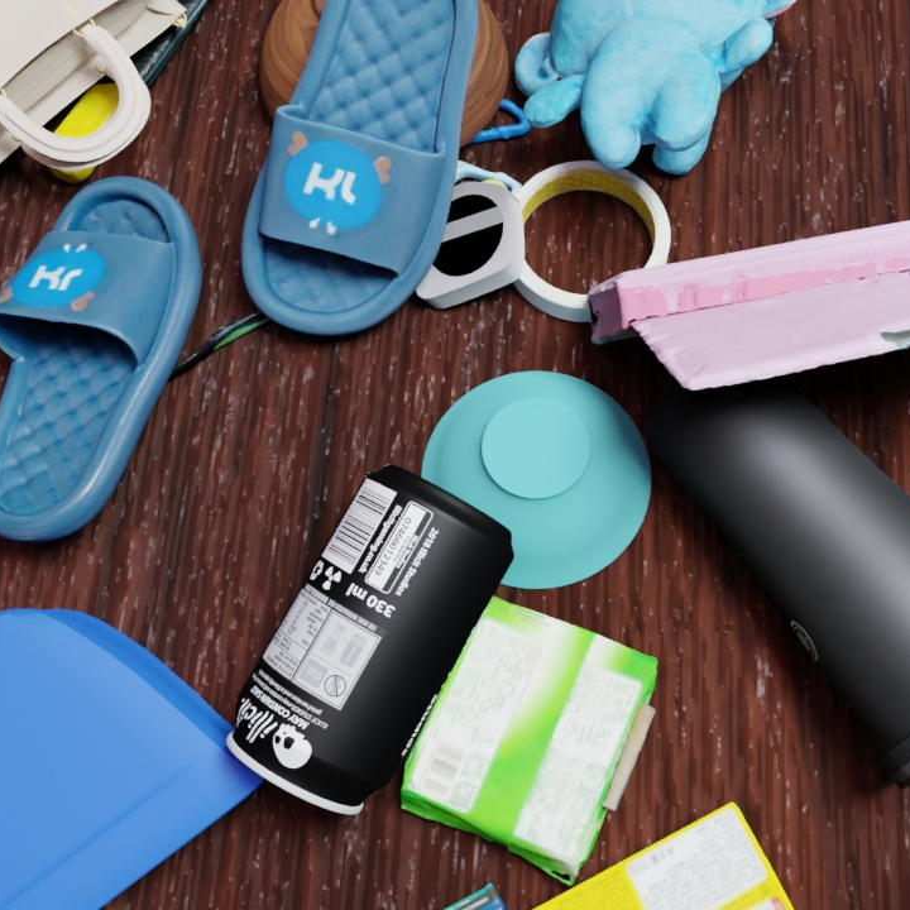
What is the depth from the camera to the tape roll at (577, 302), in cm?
65.2
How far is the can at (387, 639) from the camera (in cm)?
53.9
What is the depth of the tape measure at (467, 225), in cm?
64.0
